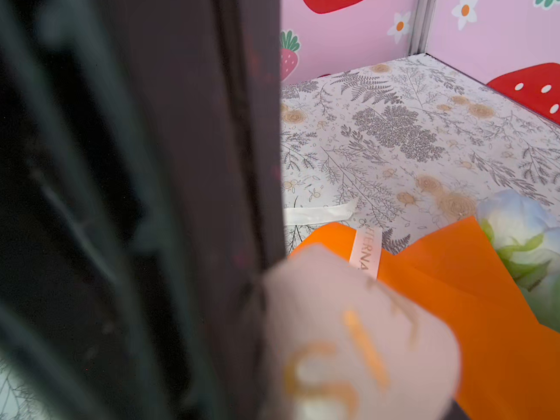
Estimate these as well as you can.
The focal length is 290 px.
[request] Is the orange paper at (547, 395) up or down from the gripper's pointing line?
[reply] down
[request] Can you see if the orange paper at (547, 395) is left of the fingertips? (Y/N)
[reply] N
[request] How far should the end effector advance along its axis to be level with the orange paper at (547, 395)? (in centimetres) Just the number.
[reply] 3.5
